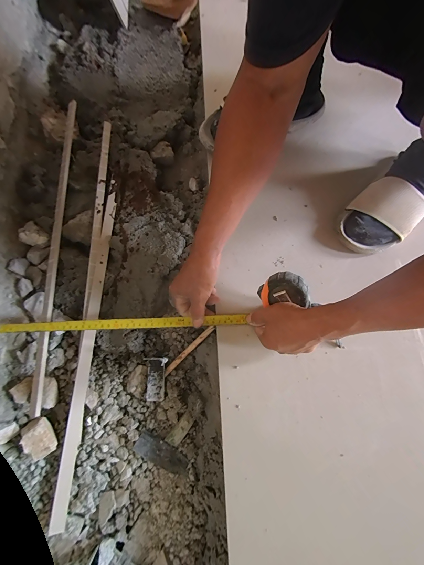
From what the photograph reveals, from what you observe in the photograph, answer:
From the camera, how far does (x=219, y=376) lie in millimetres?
379

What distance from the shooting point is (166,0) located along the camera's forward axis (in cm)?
58.5

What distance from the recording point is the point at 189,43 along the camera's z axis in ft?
2.038

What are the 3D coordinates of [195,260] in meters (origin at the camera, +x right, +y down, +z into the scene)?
(-0.024, -0.032, 0.349)

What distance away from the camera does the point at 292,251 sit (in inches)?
17.24

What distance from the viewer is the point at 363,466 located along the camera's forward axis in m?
0.357

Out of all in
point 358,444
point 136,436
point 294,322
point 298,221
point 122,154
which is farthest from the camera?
point 122,154

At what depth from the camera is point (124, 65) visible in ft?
1.854

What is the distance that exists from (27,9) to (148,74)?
0.255 metres

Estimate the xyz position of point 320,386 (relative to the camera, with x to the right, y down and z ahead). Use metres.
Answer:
(0.171, 0.164, 0.380)

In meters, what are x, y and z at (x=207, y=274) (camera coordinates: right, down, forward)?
(-0.007, -0.011, 0.354)

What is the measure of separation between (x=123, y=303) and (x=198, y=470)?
30.6 centimetres

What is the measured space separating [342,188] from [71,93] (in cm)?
61.6

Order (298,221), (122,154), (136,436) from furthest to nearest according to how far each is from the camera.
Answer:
1. (122,154)
2. (298,221)
3. (136,436)

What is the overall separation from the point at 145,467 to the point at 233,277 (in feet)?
1.125

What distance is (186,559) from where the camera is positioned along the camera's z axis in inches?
14.74

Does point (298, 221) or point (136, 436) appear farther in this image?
point (298, 221)

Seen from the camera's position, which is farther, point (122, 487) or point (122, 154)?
point (122, 154)

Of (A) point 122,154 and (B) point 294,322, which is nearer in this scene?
(B) point 294,322

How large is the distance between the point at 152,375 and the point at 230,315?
0.176 m

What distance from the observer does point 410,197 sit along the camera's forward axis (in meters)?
0.406

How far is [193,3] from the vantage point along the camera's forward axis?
0.572 m

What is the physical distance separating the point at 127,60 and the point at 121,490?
879mm
